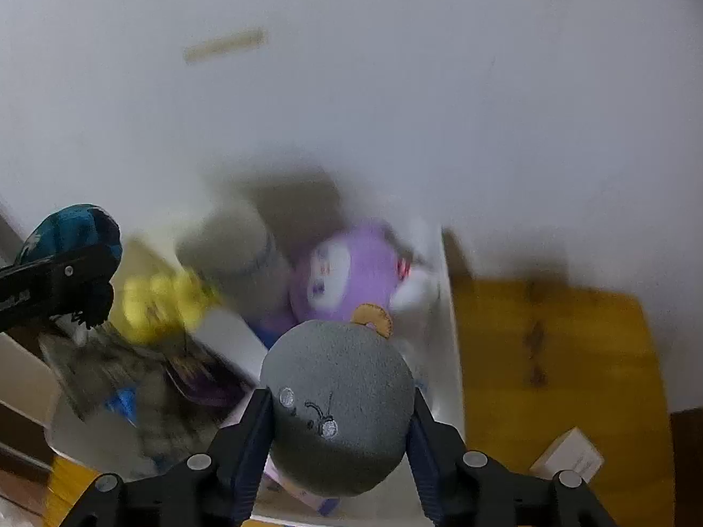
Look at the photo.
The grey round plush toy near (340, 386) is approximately 4.5 centimetres in width.
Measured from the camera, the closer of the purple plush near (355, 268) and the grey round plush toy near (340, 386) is the grey round plush toy.
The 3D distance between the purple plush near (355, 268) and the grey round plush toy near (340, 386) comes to 13.8 centimetres.
